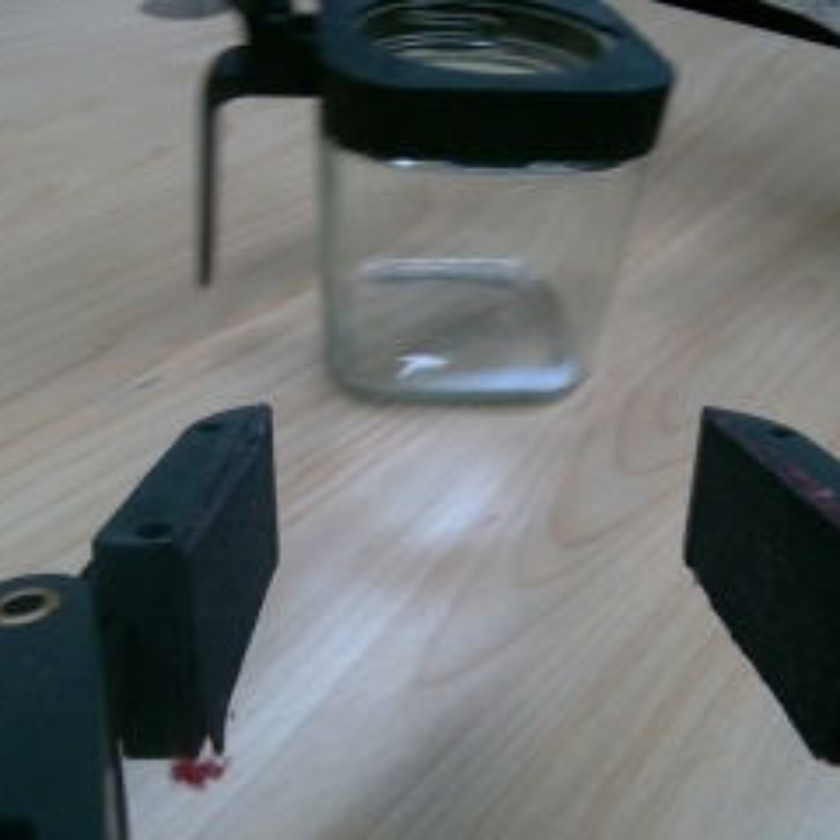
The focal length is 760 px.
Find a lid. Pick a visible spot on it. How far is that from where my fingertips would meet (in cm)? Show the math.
Where the fingertips would meet: pixel (474, 471), depth ≈ 11.4 cm
Lid: pixel (484, 82), depth ≈ 14.2 cm
Forward = object depth - fingertip depth = 14.2 - 11.4 = 2.8 cm
Right of the fingertips ≈ 0.4 cm
Down from the fingertips ≈ -7.1 cm
Distance = √(forward² + right² + down²) = √(2.8² + 0.4² + (-7.1)²) = 7.6 cm
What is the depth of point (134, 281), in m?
0.232
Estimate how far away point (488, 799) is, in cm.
12.7
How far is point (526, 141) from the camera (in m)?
0.147
